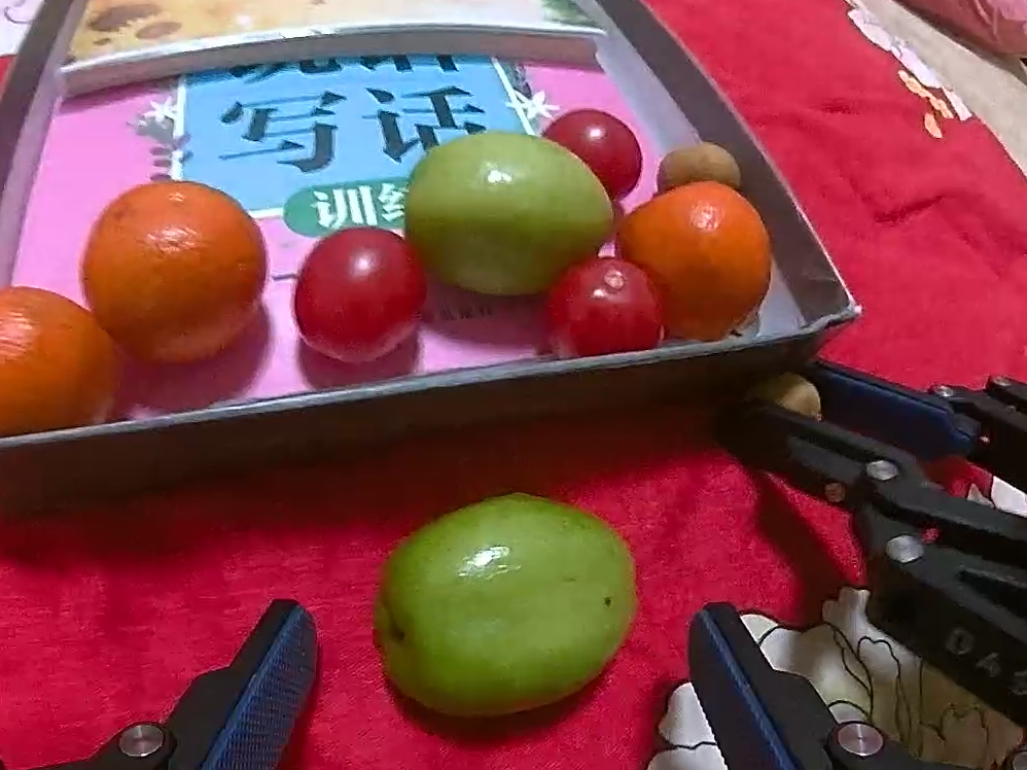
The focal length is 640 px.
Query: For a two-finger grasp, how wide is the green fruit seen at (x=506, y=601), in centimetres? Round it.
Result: 5 cm wide.
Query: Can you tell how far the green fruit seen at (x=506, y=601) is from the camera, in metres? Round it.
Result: Close to 0.11 m.
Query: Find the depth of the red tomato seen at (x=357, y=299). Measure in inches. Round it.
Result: Depth: 5 in.
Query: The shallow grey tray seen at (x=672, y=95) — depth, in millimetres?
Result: About 205 mm.
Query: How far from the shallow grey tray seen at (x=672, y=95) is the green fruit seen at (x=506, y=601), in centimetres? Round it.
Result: Straight line: 19 cm.
